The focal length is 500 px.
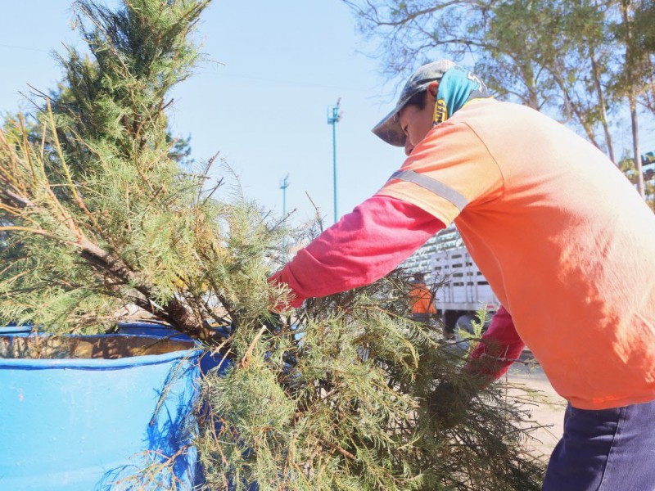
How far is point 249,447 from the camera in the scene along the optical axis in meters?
1.48

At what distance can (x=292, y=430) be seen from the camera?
1502mm

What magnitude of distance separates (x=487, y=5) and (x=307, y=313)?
11792 millimetres

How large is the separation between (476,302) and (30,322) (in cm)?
858

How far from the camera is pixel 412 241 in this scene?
1351mm

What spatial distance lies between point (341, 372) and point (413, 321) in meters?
0.41

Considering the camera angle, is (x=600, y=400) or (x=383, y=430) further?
(x=383, y=430)

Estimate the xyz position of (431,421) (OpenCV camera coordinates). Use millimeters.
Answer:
(376, 636, 1812)

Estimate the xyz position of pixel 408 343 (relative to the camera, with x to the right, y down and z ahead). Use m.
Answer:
(0.28, 0.34, 1.75)

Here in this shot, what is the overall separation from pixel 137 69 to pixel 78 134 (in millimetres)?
346

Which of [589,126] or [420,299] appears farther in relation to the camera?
[589,126]

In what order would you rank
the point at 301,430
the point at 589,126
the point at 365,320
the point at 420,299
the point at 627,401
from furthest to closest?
the point at 589,126 → the point at 420,299 → the point at 365,320 → the point at 301,430 → the point at 627,401

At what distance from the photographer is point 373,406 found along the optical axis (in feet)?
5.44

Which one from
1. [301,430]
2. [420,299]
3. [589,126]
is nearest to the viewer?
[301,430]

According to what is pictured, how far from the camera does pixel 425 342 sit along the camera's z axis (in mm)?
1891

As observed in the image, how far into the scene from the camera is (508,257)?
1440 mm

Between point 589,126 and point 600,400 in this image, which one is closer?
point 600,400

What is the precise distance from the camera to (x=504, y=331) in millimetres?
2037

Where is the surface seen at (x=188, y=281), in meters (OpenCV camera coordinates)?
(-0.46, 0.12, 1.68)

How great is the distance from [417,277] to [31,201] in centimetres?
150

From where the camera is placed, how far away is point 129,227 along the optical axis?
1427mm

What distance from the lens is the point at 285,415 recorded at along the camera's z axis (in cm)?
150

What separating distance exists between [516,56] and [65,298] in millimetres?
11866
